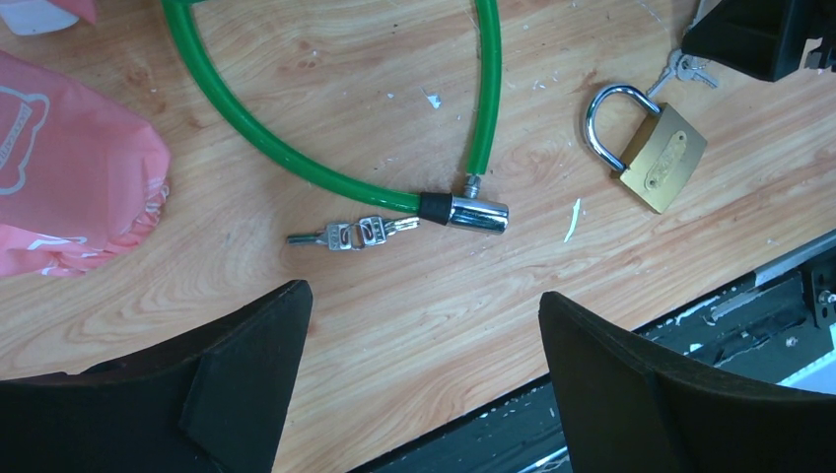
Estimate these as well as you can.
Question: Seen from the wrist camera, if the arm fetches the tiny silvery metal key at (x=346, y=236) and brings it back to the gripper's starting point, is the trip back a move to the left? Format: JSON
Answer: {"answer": "no"}

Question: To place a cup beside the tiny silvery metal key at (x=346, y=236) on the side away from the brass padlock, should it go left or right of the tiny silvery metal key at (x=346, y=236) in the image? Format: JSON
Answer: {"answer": "left"}

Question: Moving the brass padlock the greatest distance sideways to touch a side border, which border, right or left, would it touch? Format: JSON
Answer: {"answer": "left"}

